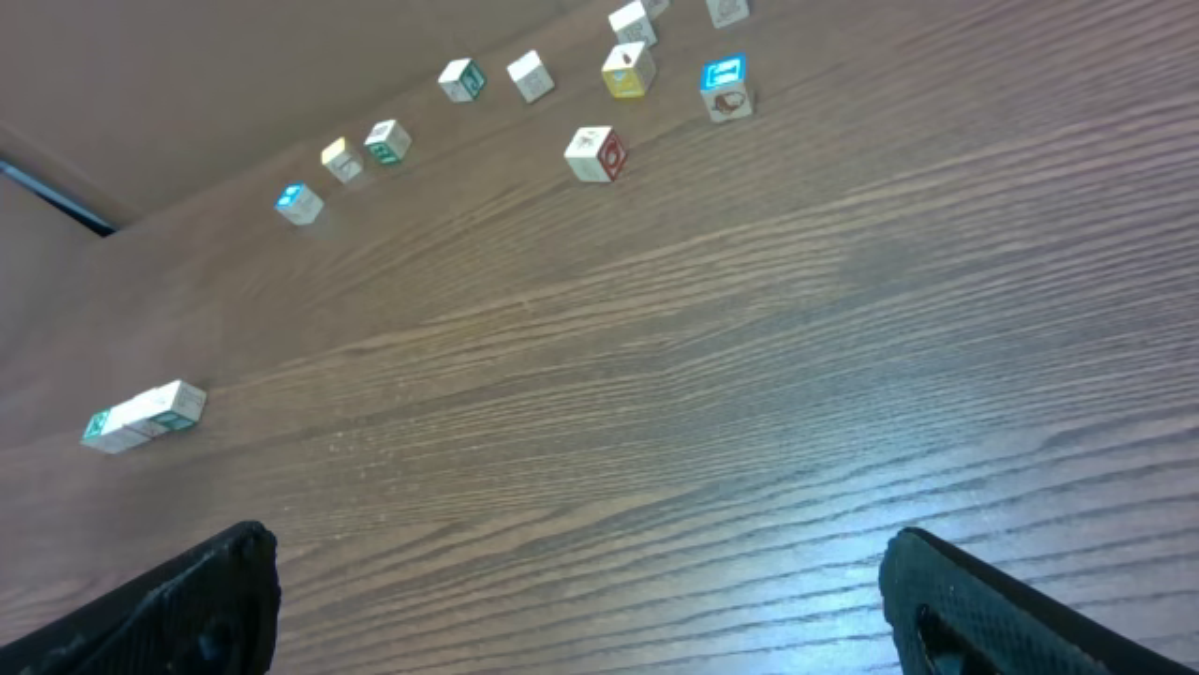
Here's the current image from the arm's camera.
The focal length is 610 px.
(1) Planning a pinch grasp on the pale end cube at pixel 596,152: how wide is it? No need to be exact.
Solution: ~46 millimeters
(2) Find the depth of the pale end cube at pixel 596,152. No need to be exact.
Solution: ~438 millimeters
